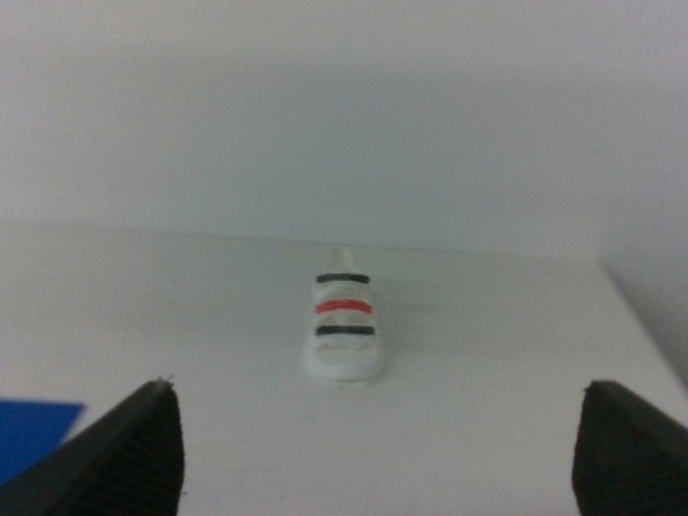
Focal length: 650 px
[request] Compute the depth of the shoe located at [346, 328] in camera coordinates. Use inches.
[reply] 17.3in, roughly.
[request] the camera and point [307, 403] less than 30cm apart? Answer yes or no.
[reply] no
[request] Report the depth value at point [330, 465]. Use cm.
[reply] That's 36.1cm.
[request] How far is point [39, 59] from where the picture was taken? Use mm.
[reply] 588mm.
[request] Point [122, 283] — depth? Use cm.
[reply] Depth: 56.2cm.
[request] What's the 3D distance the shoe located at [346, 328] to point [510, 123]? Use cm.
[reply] Approximately 28.1cm.
